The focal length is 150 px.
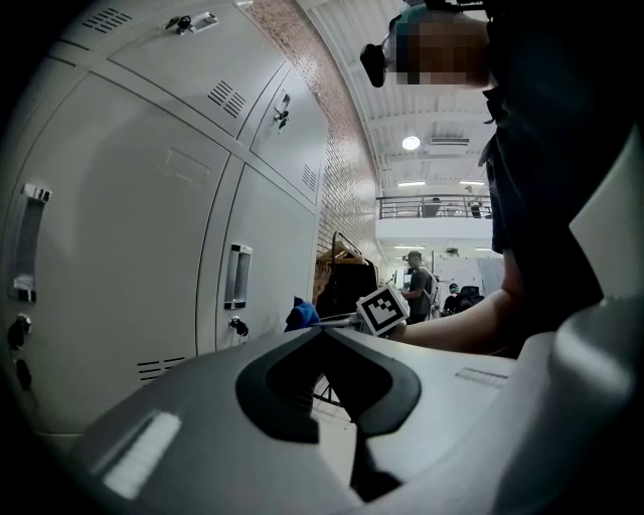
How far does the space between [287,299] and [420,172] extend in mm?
6325

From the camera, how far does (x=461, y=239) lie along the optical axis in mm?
3932

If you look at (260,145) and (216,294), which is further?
(260,145)

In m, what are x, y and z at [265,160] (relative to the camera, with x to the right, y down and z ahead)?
(-0.116, -0.196, 0.269)

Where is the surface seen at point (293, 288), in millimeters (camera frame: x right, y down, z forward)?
(-71, 79, 367)

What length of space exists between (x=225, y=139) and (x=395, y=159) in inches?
227.54

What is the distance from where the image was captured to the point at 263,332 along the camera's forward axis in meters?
0.275

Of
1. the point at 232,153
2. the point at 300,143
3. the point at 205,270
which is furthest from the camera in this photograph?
the point at 300,143

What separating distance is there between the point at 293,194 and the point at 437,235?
536.1cm

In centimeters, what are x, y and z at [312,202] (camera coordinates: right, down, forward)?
(-3.0, -16.4, 44.7)

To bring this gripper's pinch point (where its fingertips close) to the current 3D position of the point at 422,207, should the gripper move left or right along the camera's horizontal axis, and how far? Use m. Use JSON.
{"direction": "right", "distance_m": 3.425}

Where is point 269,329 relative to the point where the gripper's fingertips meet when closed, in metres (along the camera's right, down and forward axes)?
(-0.119, 0.100, 0.181)

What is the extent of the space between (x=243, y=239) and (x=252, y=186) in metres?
0.100

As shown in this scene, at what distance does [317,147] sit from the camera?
467mm

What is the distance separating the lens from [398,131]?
3.393 metres

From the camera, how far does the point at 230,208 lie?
0.705 ft

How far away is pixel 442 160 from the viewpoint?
147.74 inches

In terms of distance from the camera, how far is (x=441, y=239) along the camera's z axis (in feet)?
13.575

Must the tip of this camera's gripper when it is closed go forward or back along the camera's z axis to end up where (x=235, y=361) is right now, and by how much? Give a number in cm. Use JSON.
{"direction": "back", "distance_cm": 5.1}

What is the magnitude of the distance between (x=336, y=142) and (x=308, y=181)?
1.891 m

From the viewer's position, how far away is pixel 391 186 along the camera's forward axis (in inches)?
208.77

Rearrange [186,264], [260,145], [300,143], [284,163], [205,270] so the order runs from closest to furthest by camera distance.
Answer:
[186,264], [205,270], [260,145], [284,163], [300,143]

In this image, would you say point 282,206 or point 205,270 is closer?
point 205,270

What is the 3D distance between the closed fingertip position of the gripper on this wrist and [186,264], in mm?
194

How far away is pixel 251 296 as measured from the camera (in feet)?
0.832

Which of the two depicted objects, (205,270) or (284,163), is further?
(284,163)

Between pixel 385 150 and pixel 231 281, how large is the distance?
18.411 feet
